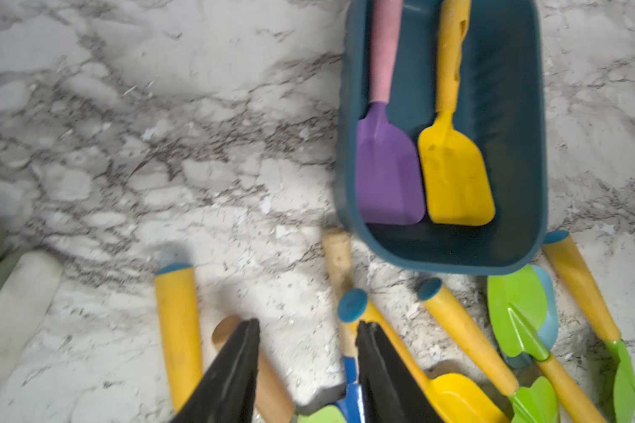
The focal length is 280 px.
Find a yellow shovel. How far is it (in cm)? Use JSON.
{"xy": [456, 183], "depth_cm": 26.0}
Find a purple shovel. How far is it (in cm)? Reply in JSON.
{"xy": [389, 172], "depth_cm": 24.8}
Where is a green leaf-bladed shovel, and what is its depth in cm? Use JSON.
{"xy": [519, 304], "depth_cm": 26.0}
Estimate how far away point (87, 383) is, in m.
0.189
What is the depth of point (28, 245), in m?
0.191
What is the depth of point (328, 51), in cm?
26.2
